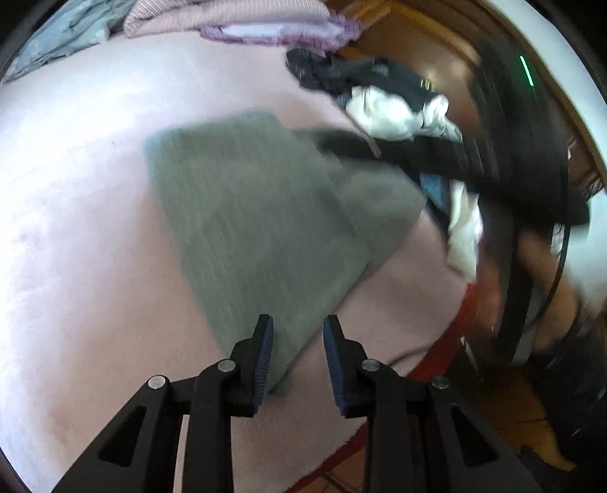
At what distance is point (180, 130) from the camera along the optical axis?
19.9cm

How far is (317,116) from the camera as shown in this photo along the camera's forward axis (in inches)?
11.90

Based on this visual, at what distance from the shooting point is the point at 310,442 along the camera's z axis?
139mm

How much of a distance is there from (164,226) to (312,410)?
18.2cm

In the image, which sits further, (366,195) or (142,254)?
(366,195)

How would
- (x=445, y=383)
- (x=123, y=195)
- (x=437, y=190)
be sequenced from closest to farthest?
(x=445, y=383) → (x=123, y=195) → (x=437, y=190)

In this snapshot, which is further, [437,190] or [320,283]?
[437,190]

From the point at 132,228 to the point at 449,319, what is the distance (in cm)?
35.5

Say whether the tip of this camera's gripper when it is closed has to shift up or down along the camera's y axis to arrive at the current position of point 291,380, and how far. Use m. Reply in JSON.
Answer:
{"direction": "down", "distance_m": 0.054}

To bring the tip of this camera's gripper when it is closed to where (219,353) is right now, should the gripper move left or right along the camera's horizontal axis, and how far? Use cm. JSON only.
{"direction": "left", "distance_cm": 5.3}

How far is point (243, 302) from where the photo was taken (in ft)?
0.51

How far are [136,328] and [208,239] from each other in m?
0.09

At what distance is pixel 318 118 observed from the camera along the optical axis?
30.0 centimetres

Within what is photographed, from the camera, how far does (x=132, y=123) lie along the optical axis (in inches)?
7.05

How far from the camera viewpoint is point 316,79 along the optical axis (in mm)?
336

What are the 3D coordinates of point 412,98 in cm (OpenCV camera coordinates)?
(21.3, -29.9, 31.6)

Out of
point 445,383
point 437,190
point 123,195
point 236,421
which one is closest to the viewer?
point 445,383

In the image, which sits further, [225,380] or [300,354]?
[300,354]

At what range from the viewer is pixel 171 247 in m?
0.16

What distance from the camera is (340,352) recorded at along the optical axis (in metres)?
0.09

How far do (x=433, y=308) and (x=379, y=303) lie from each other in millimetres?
90

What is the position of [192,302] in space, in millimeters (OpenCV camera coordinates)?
(-73, 30, 148)

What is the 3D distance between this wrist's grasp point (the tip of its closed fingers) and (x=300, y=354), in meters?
0.05

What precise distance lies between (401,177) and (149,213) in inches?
11.58

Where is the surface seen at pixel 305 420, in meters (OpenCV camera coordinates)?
(0.006, 0.122, 0.146)

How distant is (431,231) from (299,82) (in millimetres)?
344

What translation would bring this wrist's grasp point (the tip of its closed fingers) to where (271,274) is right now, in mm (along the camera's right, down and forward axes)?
(-19, -24, 40)
